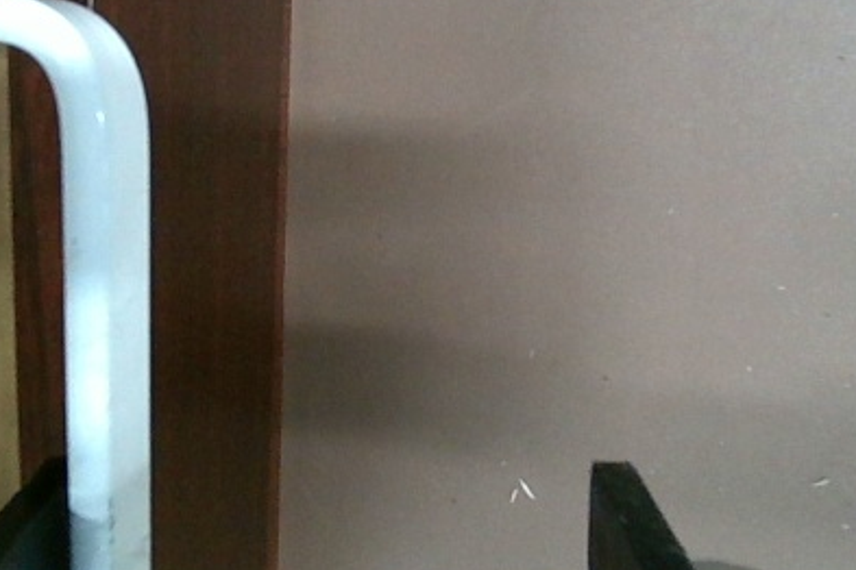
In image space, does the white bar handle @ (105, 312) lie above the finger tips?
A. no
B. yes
B
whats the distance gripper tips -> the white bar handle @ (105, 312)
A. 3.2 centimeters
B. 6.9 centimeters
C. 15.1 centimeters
B
